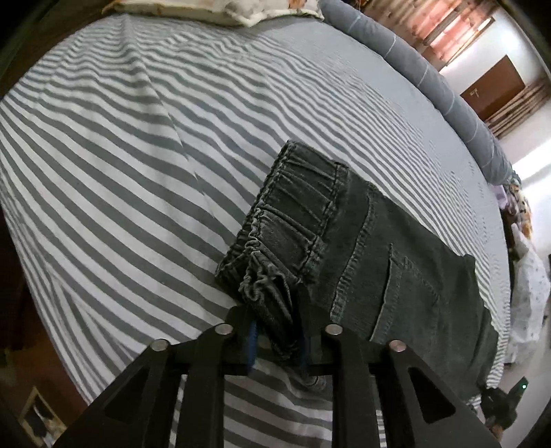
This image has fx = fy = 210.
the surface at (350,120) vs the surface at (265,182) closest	The surface at (265,182).
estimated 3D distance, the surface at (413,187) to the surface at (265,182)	218 mm.
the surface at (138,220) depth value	111 mm.
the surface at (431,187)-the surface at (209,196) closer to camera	The surface at (209,196).
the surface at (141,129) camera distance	126 mm.
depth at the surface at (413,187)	239 mm.
